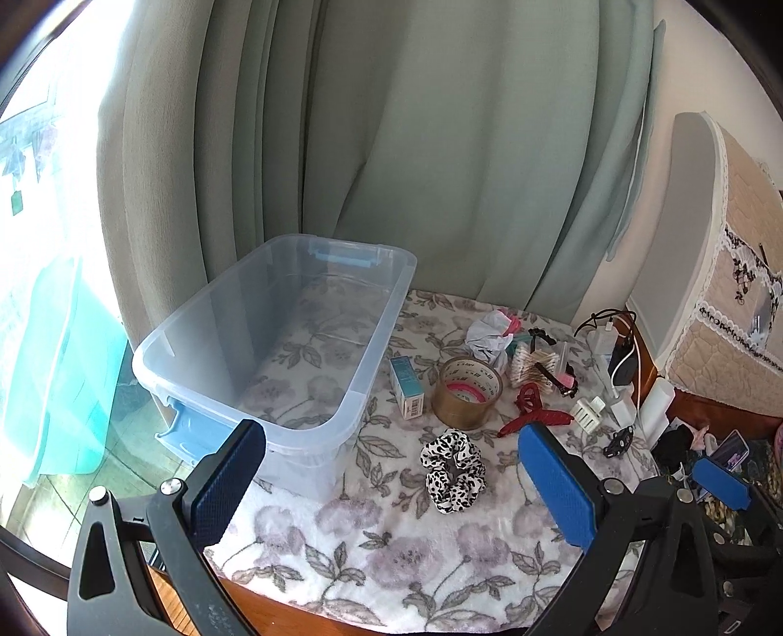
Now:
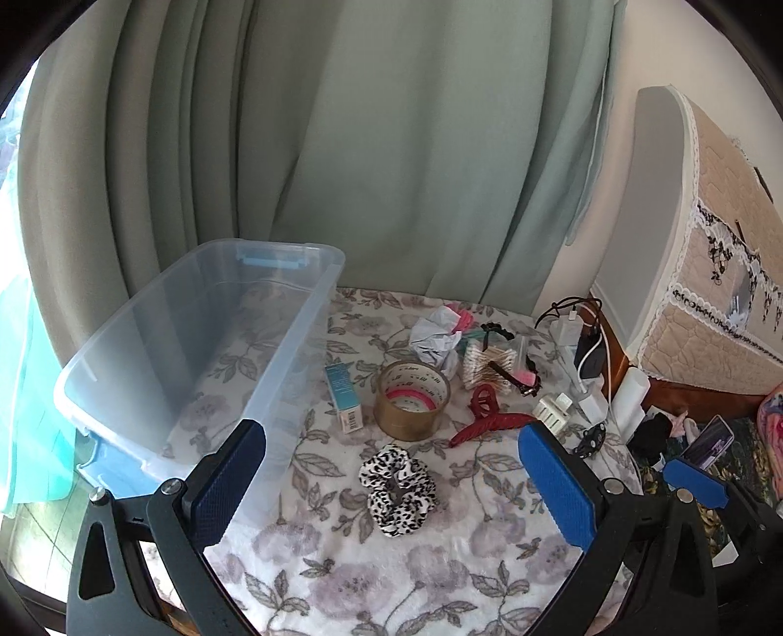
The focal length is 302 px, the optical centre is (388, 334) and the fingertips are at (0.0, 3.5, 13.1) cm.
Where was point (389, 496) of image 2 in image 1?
[447, 476]
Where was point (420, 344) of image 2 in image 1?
[476, 343]
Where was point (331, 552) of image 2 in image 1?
[390, 526]
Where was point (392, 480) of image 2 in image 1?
[451, 461]
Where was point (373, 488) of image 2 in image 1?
[432, 467]
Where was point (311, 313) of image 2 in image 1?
[397, 310]
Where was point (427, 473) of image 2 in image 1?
[480, 457]
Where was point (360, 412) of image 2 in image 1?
[422, 400]
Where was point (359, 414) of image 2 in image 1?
[422, 402]
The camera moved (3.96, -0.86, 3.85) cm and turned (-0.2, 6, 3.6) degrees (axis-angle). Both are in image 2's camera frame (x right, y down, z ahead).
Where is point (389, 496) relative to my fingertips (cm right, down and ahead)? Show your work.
In image 1: (447, 476)
Lens distortion: too large to triangulate
Estimated depth ≈ 25.6 cm
Right of the camera ≈ 0.1 cm
Down from the camera ≈ 15.3 cm
From the fingertips = (right, down, depth) - fingertips = (0.1, 15.3, 25.6) - (0.0, 3.5, 13.1) = (0.1, 11.8, 12.5) cm
If I closed now, would that point be between the fingertips? no
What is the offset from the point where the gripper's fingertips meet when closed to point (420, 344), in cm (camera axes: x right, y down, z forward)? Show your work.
In image 1: (476, 343)
Lens distortion: too large to triangulate
Estimated depth ≈ 38.4 cm
Right of the camera = (x - centre x) * depth / focal length = (420 - 388) * 38.4 / 302 = 4.1 cm
Down from the camera = (y - centre y) * depth / focal length = (344 - 334) * 38.4 / 302 = 1.3 cm
From the fingertips = (right, down, depth) - fingertips = (4.1, 1.3, 38.4) - (0.0, 3.5, 13.1) = (4.1, -2.2, 25.3) cm
If I closed now, would that point be between the fingertips? no
